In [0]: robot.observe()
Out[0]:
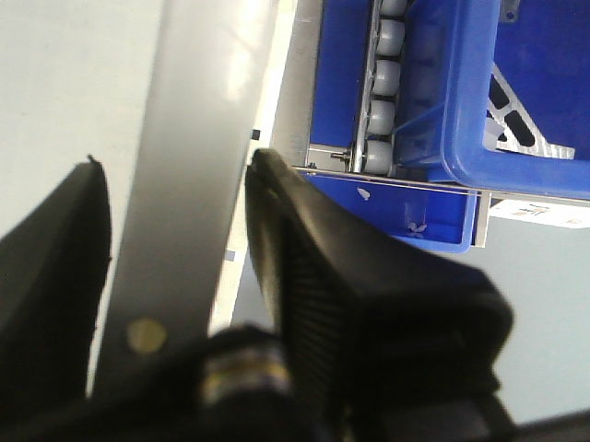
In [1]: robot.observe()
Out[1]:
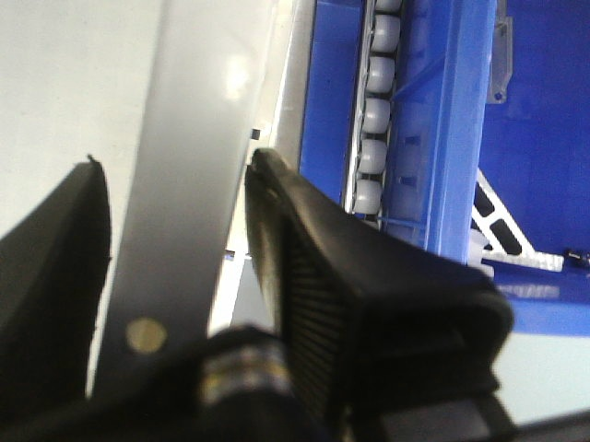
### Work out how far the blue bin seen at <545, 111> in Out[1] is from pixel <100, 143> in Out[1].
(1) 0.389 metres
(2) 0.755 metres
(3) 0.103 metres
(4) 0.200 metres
(1)

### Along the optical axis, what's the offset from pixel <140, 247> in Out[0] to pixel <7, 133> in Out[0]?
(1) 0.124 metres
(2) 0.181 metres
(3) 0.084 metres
(2)

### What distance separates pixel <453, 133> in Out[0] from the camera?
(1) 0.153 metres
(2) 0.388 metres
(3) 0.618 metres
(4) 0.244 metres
(4)

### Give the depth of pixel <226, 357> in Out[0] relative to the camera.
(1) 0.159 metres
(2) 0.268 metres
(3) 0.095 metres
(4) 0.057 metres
(4)

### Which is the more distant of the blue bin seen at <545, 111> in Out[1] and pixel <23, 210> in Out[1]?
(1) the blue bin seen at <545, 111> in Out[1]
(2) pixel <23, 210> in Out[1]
(1)

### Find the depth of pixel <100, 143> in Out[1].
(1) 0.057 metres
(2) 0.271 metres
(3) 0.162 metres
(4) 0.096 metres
(2)

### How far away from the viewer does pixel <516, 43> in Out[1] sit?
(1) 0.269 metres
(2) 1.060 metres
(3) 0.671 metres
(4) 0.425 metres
(4)

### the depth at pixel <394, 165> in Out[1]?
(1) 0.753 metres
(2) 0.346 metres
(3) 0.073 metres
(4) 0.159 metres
(2)

